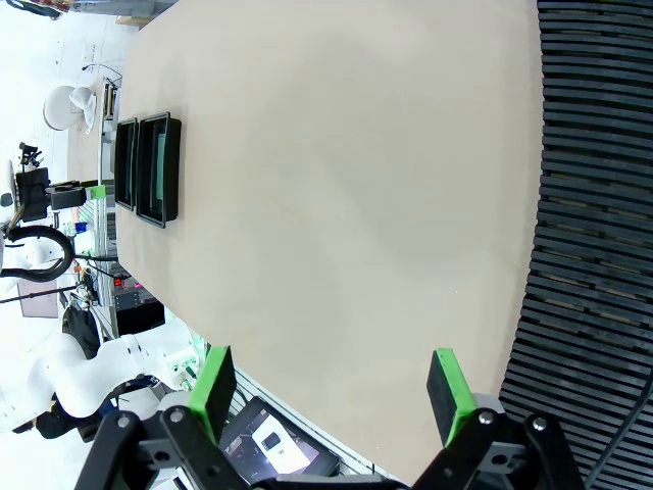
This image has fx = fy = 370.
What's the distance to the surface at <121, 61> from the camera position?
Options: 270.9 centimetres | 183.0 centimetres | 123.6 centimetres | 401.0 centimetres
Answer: 270.9 centimetres
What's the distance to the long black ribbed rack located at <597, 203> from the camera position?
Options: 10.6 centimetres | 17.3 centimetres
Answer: 17.3 centimetres
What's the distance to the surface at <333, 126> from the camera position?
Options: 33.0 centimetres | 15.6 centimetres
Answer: 33.0 centimetres
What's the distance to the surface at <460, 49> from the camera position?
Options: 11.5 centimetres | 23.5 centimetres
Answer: 23.5 centimetres
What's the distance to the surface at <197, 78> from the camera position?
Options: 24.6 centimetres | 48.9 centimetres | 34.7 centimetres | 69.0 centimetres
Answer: 48.9 centimetres
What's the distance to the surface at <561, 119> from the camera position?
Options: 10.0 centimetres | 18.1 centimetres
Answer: 18.1 centimetres
